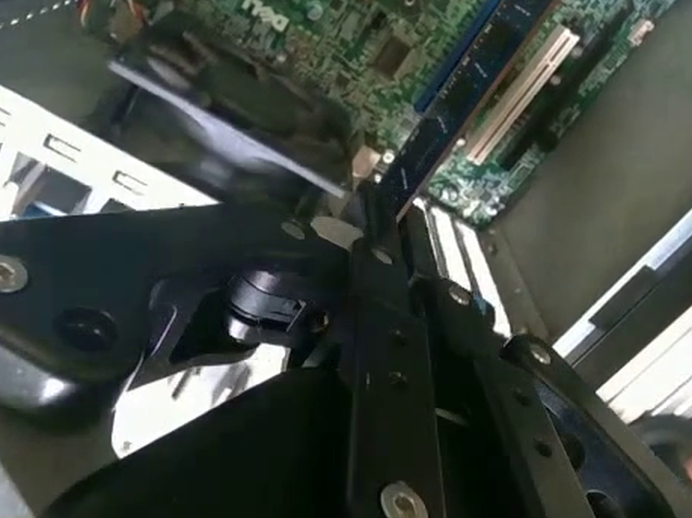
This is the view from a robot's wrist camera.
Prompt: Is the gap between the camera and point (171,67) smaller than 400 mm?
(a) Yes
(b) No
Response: (a)

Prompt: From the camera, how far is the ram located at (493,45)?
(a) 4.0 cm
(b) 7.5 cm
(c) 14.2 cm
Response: (c)

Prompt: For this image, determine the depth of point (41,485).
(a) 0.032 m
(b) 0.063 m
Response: (b)

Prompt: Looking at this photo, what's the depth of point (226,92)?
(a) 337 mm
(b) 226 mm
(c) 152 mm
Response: (b)

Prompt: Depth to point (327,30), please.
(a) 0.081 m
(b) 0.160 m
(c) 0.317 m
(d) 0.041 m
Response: (c)

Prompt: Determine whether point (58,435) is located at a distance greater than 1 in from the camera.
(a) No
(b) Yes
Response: (b)

